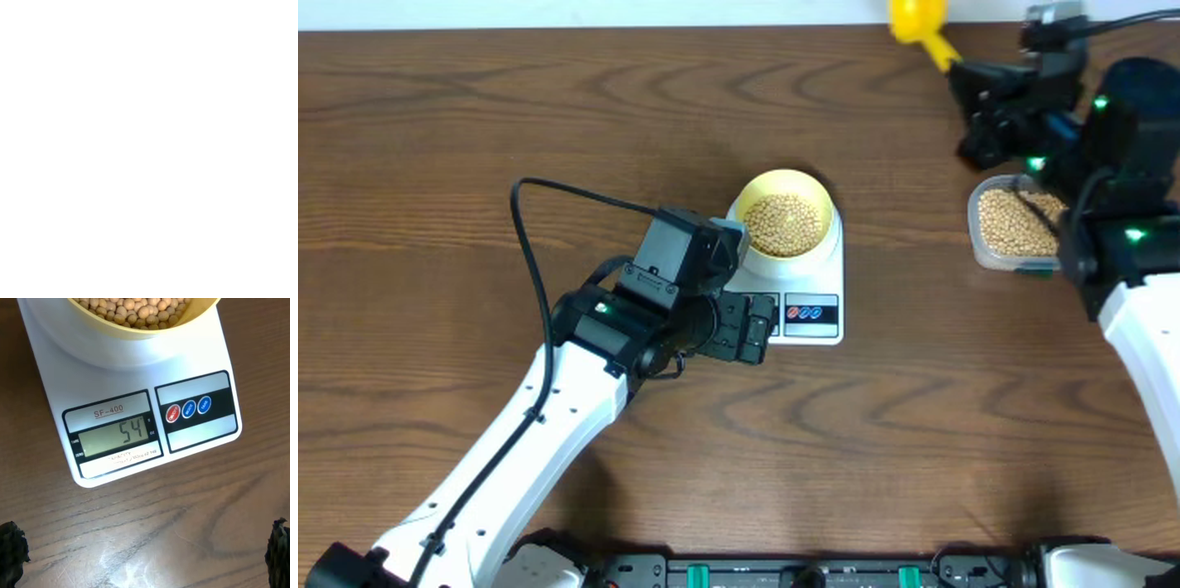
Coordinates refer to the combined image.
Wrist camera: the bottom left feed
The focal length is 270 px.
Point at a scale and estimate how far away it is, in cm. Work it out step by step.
Pixel: (131, 381)
Endpoints: (46, 395), (224, 340)
Span in the image = sqrt((224 - 46)^2 + (395 - 340)^2) = 186 px
Physical span: about 15.1 cm
Depth = focal length * physical span / span in the image = 270 * 15.1 / 186 = 21.9 cm
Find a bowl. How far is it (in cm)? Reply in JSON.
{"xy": [138, 313], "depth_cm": 17.6}
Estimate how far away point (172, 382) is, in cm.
21.6
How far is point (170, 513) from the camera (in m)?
0.240
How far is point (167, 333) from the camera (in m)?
0.151
